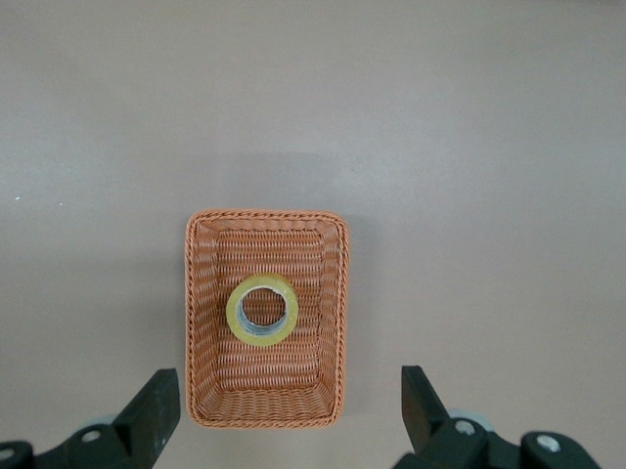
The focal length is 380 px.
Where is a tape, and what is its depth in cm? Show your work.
Position in the image: (255, 334)
Endpoints: (226, 309), (297, 309)
Span in pixels = 297 - 226 = 71 px
True span ≈ 11.0 cm
Distance from the camera = focal length · true span / span in pixels = 380 · 11.0 / 71 = 58.9 cm
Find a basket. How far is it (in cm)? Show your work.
Position in the image: (288, 383)
Endpoints: (267, 211), (267, 427)
Span in pixels = 427 - 211 = 216 px
True span ≈ 33.9 cm
Distance from the camera = focal length · true span / span in pixels = 380 · 33.9 / 216 = 59.6 cm
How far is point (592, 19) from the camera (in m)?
0.615
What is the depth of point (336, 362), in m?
0.594
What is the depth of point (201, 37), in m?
0.595
